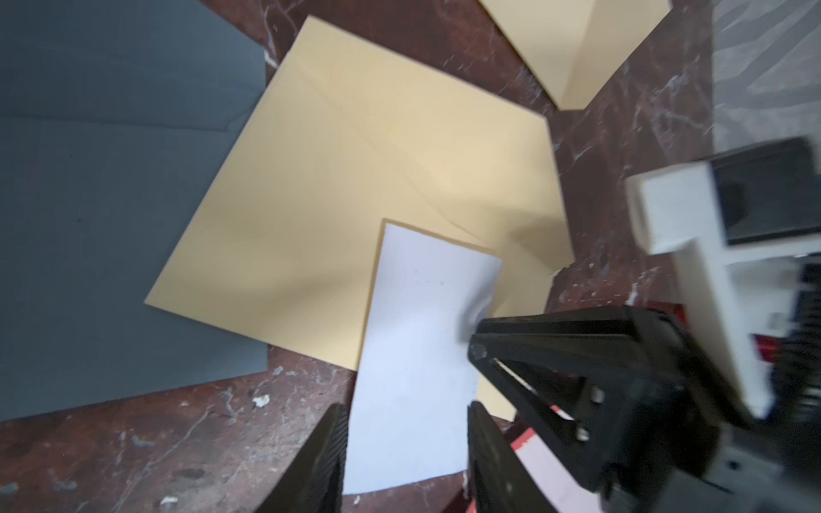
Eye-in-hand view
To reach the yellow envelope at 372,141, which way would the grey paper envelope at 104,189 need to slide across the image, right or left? right
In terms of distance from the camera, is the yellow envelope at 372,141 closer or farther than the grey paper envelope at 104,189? farther
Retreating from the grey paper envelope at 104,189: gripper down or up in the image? down
